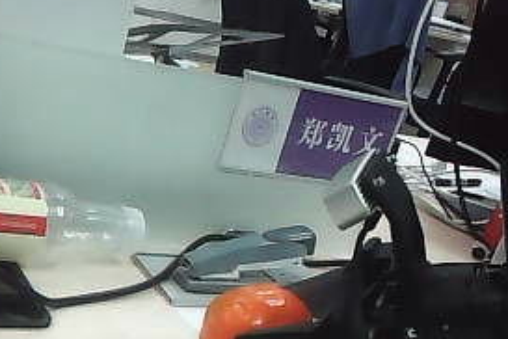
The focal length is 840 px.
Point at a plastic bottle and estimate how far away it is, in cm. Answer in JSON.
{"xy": [12, 218], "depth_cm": 62.9}
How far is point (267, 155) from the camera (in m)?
0.767
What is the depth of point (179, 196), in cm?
75.5
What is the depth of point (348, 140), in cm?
79.5
